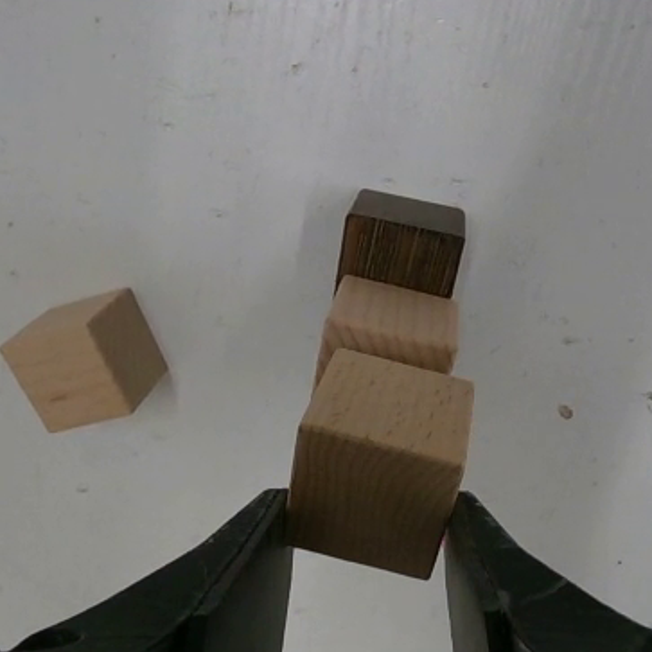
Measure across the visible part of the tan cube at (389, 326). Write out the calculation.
Physical span ≈ 3.2 cm
Opposite edges: (324, 326), (457, 326)
Span in pixels = 457 - 324 = 133 px
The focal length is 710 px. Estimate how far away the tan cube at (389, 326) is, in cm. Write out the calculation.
Distance from the camera = focal length · physical span / span in pixels = 710 · 3.2 / 133 = 17.1 cm
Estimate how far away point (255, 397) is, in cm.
23.0
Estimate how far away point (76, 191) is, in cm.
19.9
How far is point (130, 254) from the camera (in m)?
0.208
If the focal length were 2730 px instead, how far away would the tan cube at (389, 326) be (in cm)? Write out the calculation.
Distance from the camera = focal length · physical span / span in pixels = 2730 · 3.2 / 133 = 65.7 cm
